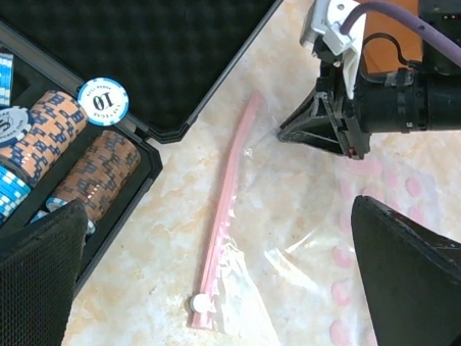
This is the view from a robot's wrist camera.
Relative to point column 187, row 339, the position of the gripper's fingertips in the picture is higher.
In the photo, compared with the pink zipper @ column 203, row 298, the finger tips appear higher.
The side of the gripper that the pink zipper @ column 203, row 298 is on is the left.
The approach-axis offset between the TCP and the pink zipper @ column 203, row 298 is 2.7 in.
